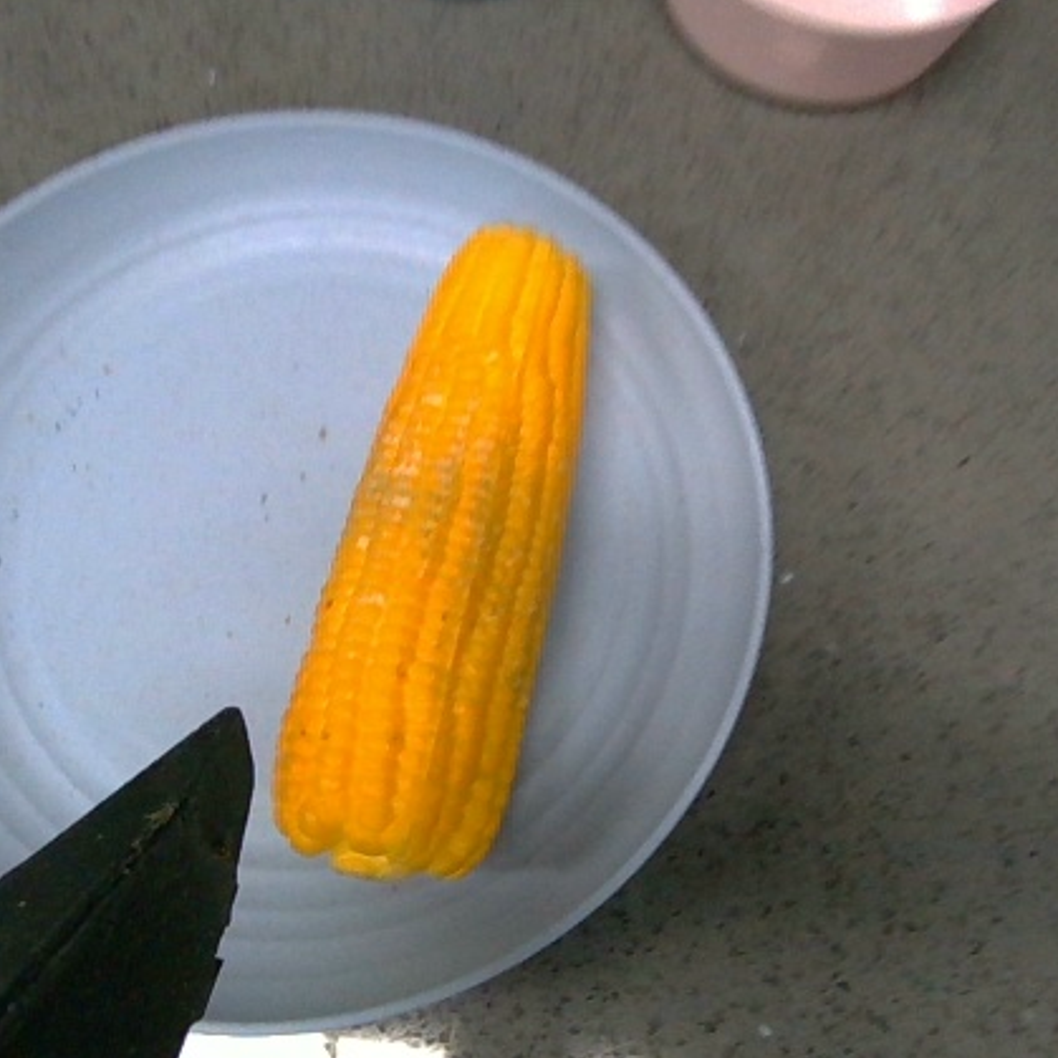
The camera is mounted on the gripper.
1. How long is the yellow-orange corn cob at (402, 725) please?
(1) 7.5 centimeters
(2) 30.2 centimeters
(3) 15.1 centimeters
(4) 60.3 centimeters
3
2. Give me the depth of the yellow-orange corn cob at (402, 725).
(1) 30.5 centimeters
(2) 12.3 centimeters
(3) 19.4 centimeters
3
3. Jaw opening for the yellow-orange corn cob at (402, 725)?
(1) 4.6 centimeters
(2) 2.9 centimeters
1
